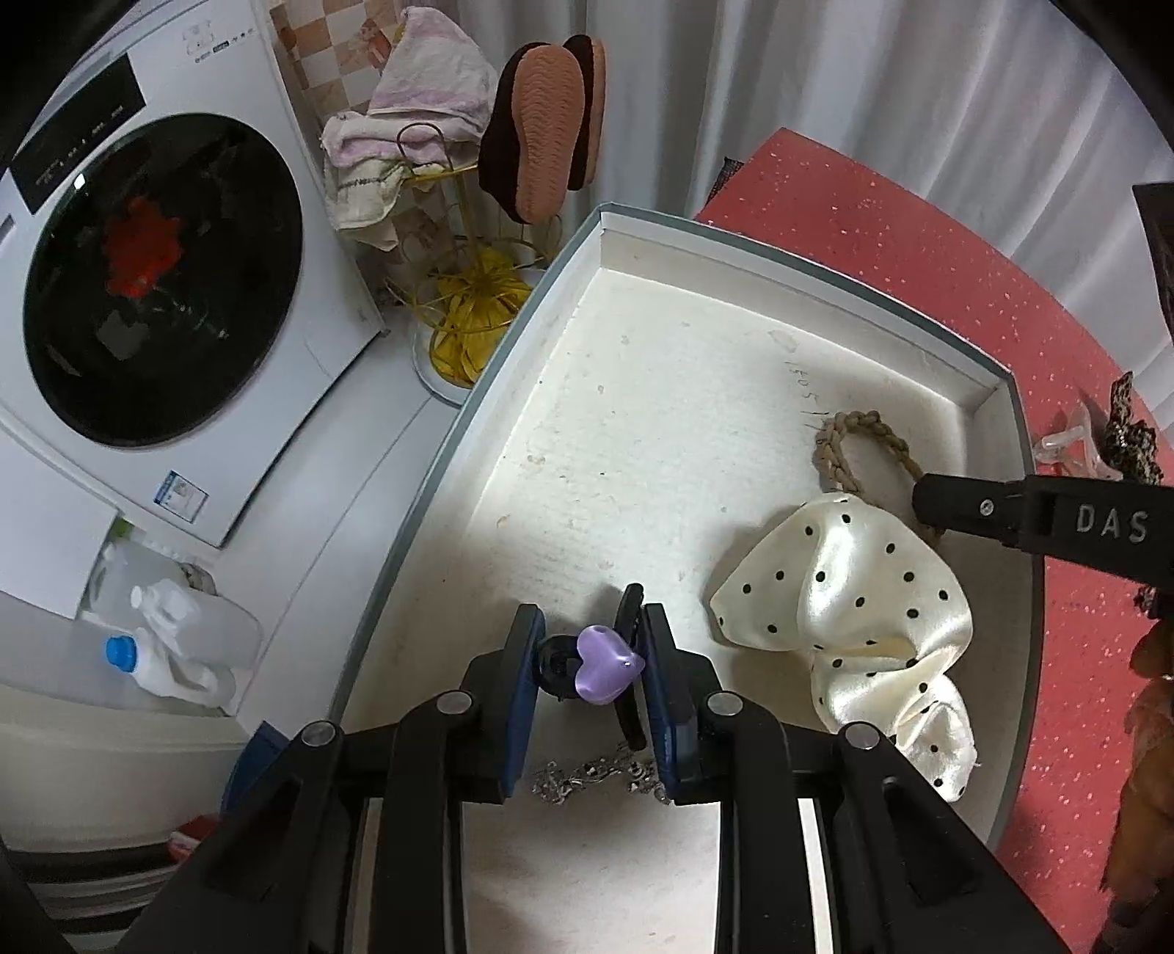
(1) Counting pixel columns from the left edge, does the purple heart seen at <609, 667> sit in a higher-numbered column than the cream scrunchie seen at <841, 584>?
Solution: No
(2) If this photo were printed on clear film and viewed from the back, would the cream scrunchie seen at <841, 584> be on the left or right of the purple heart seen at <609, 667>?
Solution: Left
